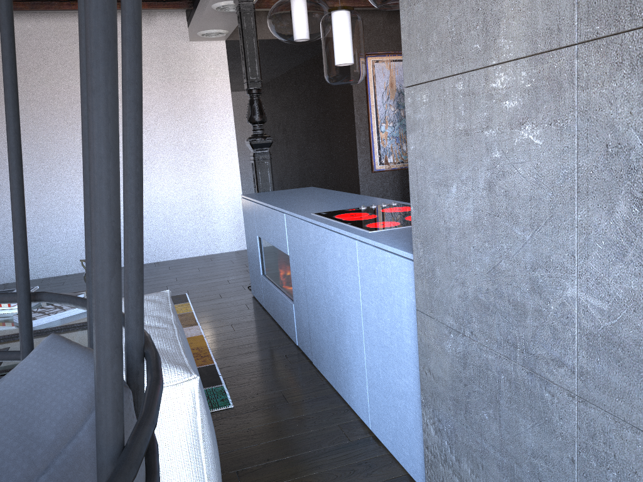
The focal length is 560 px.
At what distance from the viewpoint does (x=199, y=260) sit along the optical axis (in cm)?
628

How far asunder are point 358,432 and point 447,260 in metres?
1.13

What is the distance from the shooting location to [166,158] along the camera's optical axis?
628 cm

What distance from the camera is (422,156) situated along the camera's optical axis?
5.13 ft

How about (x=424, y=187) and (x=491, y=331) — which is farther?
(x=424, y=187)

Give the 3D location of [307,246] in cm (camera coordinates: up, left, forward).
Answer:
(-1, 7, 283)

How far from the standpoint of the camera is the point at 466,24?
4.21 ft

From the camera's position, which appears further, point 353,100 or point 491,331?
point 353,100

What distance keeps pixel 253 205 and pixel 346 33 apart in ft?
5.92

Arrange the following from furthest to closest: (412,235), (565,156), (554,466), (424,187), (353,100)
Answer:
1. (353,100)
2. (412,235)
3. (424,187)
4. (554,466)
5. (565,156)

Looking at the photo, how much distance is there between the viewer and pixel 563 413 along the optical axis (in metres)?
1.15

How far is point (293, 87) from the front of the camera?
9230mm

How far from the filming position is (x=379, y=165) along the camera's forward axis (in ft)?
23.2

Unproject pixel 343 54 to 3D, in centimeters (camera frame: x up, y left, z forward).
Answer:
(85, -10, 249)

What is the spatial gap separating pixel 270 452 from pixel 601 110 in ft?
5.93

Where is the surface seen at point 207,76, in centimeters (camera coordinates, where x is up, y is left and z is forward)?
(190, 129, 629)

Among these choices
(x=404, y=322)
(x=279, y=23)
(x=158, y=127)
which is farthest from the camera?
(x=158, y=127)

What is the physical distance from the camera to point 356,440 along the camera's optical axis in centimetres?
227

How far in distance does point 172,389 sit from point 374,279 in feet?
2.94

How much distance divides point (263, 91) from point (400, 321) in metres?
10.1

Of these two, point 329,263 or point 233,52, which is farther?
point 233,52

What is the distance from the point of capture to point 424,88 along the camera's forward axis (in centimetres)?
150

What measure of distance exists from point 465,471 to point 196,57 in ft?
18.7
